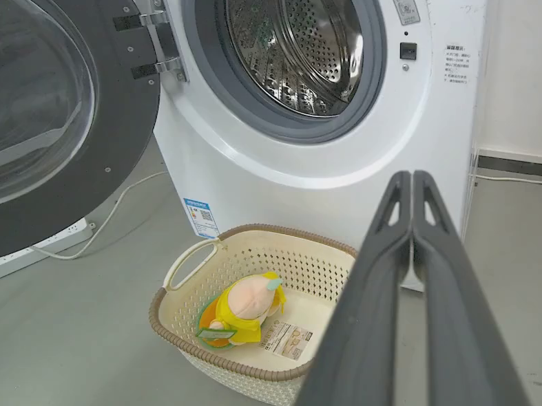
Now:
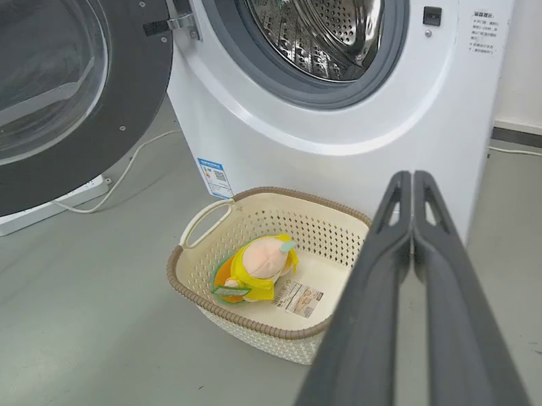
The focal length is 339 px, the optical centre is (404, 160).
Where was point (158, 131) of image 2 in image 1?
[144, 173]
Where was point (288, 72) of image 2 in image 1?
[275, 110]
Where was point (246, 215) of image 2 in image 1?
[232, 254]
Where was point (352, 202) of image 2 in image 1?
[340, 236]
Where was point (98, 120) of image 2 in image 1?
[83, 162]
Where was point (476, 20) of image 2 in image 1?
[448, 53]
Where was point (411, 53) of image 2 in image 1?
[390, 86]
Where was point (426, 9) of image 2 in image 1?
[402, 45]
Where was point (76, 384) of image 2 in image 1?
out of view
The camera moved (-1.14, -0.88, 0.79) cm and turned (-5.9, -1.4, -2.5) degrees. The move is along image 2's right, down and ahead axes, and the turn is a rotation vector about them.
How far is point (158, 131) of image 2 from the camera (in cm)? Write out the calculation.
In image 1: (144, 173)
Lens distortion: small
With the camera's turn undone = (144, 173) rotated by (5.9, 1.4, 2.5) degrees = (157, 127)
Disparity in y = 127 − 131 = -4 px, too small to triangulate
Depth by eye ≈ 109.4 cm
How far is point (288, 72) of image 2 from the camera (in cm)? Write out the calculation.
In image 1: (275, 110)
Lens distortion: small
With the camera's turn undone = (275, 110) rotated by (5.9, 1.4, 2.5) degrees = (285, 69)
Disparity in x = 285 − 288 = -3 px, too small to triangulate
Depth by eye ≈ 59.4 cm
